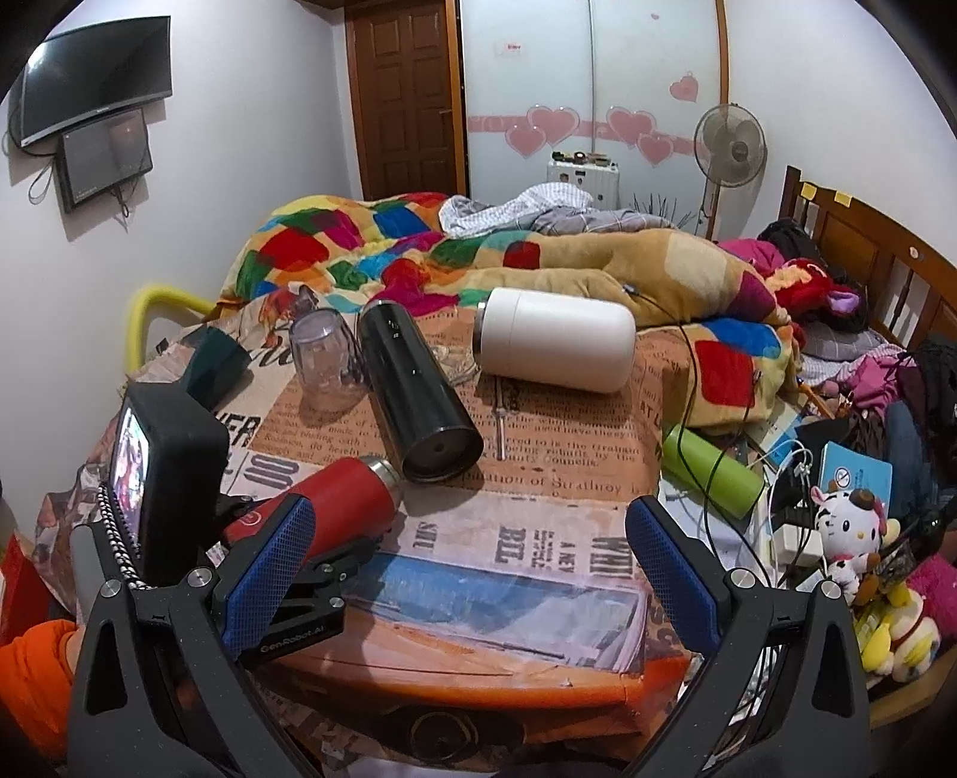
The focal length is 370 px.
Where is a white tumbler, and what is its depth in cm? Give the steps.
Pixel: (533, 336)
Opposite edges: (474, 325), (633, 352)
Span in the image = √((633 - 474)² + (352 - 325)²) = 161 px
Real span ≈ 13.9 cm
Distance = focal length · real span / span in the image = 370 · 13.9 / 161 = 31.9 cm
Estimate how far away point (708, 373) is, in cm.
47.9
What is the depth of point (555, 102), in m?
1.512
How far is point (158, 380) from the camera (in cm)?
52.3
